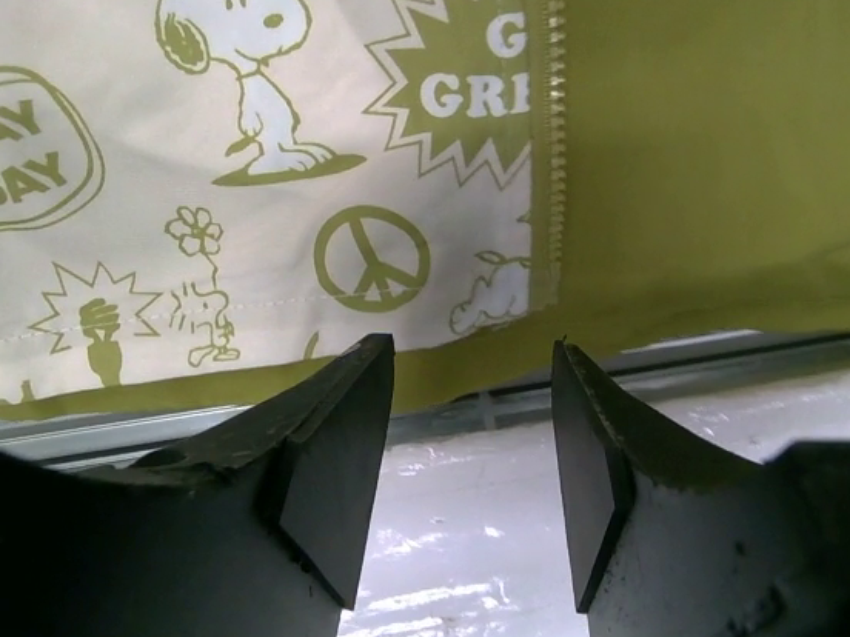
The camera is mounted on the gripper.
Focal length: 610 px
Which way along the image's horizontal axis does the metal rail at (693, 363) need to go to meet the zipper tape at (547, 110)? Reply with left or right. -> Left.
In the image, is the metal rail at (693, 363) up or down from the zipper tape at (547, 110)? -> Down.
